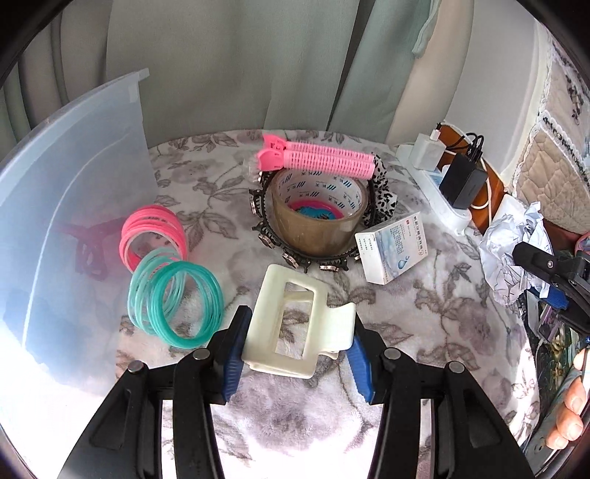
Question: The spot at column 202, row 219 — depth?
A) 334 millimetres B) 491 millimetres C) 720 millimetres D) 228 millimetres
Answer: D

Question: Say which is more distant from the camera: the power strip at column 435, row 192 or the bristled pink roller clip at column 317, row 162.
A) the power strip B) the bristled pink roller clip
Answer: A

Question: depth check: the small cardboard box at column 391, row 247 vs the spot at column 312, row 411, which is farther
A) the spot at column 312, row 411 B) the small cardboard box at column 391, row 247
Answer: B

